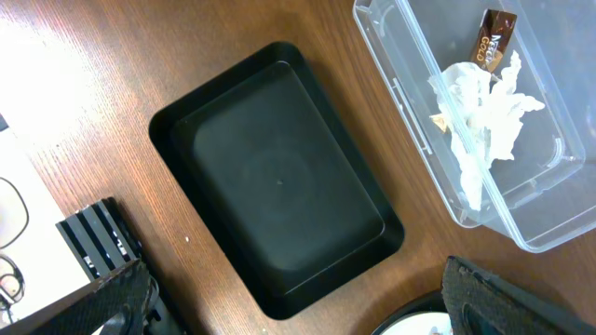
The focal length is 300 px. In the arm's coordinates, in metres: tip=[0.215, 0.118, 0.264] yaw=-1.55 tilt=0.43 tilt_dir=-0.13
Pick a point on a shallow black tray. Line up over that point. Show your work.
Shallow black tray: at (253, 143)
Going straight down, the gripper lands at: (282, 188)
Offset right in the picture: about -0.035 m
Offset up in the picture: about 0.054 m
Picture right, in the arm's axes = (cos(yaw), sin(yaw)) = (cos(-1.55), sin(-1.55)) = (0.021, -1.000)
Picture up, in the arm's axes = (-sin(yaw), cos(yaw)) = (1.000, 0.021)
Move = offset right * picture right + offset up * picture up = -0.035 * (0.021, -1.000) + 0.054 * (1.000, 0.021) = (0.053, 0.036) m
New position = tip + move = (0.215, 0.118) + (0.053, 0.036) = (0.268, 0.154) m
Length of the move = sqrt(0.053^2 + 0.036^2) = 0.064 m
Lined up before moving (within 0.02 m)? 0.064 >= 0.02, so no
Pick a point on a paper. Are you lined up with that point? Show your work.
Paper: at (491, 110)
Going straight down, the gripper lands at: (282, 188)
Offset right in the picture: about 0.233 m
Offset up in the picture: about 0.094 m
Picture right, in the arm's axes = (cos(yaw), sin(yaw)) = (cos(-1.55), sin(-1.55)) = (0.021, -1.000)
Picture up, in the arm's axes = (-sin(yaw), cos(yaw)) = (1.000, 0.021)
Move = offset right * picture right + offset up * picture up = 0.233 * (0.021, -1.000) + 0.094 * (1.000, 0.021) = (0.099, -0.231) m
New position = tip + move = (0.215, 0.118) + (0.099, -0.231) = (0.314, -0.113) m
Length of the move = sqrt(0.099^2 + (-0.231)^2) = 0.251 m
Lined up (within 0.02 m)? 0.251 >= 0.02, so no
